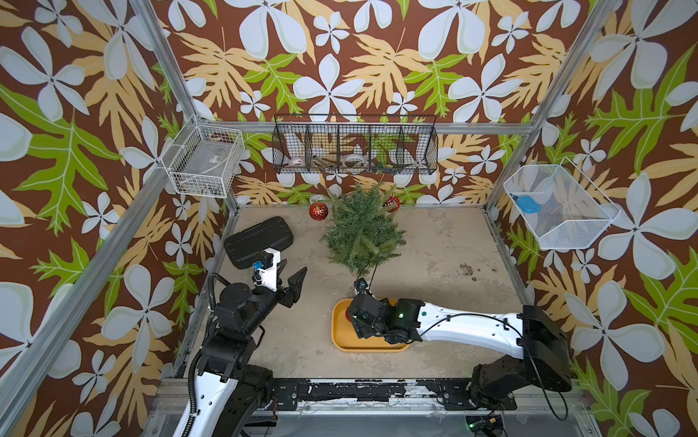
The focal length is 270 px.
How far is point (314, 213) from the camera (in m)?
0.76
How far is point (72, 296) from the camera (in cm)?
50.5
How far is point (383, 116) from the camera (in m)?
0.94
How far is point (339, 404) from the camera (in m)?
0.74
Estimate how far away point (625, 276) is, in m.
0.64
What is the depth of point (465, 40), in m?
0.76
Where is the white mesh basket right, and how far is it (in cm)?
(572, 214), 79.5 cm
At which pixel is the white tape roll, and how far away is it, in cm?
(354, 160), 100.2 cm
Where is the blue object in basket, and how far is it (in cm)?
(529, 204), 87.0 cm
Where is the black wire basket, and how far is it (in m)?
(308, 143), 0.981 m
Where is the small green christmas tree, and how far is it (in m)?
(361, 233), 0.773 m
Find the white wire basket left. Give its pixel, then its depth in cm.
(202, 161), 87.2 cm
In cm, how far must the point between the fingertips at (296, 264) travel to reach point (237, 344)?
23.5
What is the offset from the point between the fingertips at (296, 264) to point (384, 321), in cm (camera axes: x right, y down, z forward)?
21.4, 11.5, -9.6
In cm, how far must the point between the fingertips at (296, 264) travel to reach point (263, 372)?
28.7
